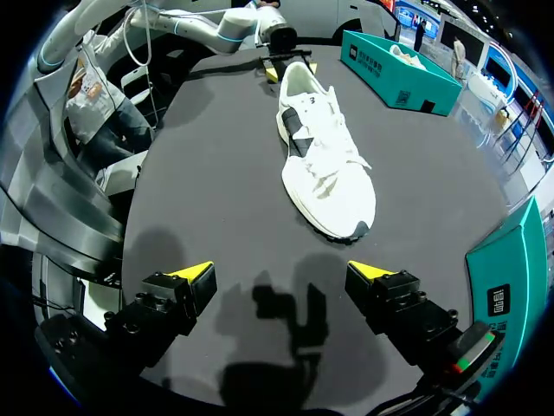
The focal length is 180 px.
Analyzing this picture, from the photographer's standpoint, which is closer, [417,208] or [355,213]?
[355,213]

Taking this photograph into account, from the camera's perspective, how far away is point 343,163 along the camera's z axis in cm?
20.3

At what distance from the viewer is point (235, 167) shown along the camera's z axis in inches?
11.91

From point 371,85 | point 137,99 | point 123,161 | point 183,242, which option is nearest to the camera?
point 183,242

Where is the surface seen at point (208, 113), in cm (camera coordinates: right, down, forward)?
(-17.4, -21.1, 39.1)

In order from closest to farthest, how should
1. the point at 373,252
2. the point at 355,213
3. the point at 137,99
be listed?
1. the point at 355,213
2. the point at 373,252
3. the point at 137,99

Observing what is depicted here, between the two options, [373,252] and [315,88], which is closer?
[373,252]

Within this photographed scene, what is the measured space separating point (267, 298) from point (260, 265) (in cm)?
4.4

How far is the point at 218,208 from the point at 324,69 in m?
0.562

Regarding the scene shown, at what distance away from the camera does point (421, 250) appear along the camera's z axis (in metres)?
0.212

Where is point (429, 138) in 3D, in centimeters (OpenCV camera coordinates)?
(38.1, -15.6, 32.6)

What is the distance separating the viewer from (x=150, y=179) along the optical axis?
307mm

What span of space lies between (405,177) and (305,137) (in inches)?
8.13

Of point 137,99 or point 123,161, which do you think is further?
point 137,99

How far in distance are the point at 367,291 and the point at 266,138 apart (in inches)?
12.19

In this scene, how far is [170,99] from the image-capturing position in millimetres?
1909

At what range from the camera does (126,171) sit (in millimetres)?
630

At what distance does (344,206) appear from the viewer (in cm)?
19.2

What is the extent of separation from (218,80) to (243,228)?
0.523 meters

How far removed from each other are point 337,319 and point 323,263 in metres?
0.078

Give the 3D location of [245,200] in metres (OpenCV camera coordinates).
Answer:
(-0.050, 0.001, 0.272)

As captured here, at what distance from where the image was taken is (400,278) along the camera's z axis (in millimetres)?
71

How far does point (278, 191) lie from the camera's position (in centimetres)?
27.5
